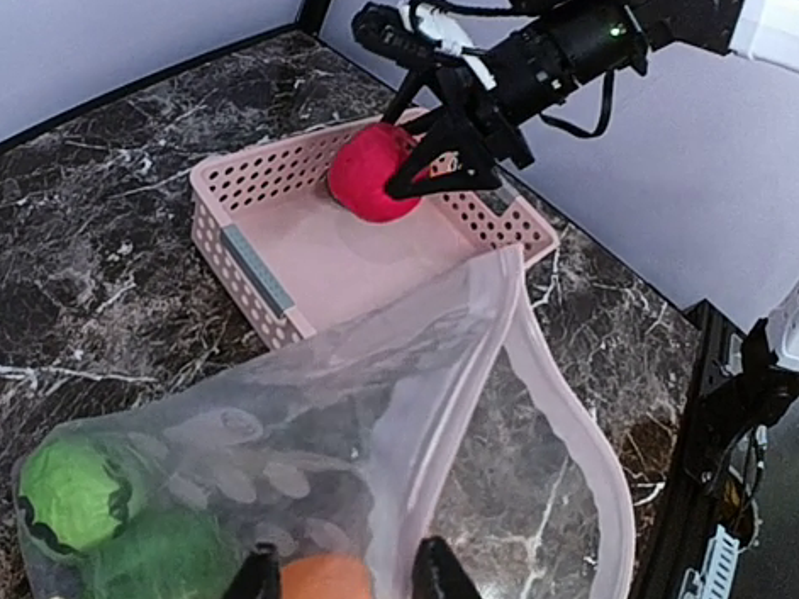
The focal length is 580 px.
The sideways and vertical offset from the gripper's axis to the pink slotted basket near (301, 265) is 1.4in left and 5.2in down.
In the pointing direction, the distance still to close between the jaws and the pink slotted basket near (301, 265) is 16.1in.
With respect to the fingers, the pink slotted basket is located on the left.
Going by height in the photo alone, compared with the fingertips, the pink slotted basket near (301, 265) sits higher.
